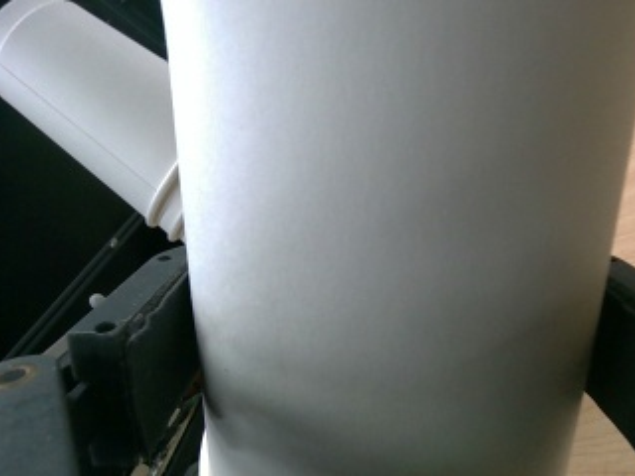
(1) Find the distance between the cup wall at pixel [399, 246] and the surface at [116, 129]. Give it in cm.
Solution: 20.7
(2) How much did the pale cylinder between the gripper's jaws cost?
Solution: The photo can't tell me that.
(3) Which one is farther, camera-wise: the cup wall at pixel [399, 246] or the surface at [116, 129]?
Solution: surface at [116, 129]
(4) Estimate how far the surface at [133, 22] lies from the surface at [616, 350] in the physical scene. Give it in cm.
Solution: 181.7
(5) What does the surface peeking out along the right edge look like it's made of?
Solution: It looks like light-coloured wood or a wood-effect material.
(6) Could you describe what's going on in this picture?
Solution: A large, smooth, pale cup-like object fills the middle of the view, with dark gripper parts on both sides of it. Another white cup-like object with a rim lies tilted at the upper left against a very dark background. A light brown surface shows along the right edge.
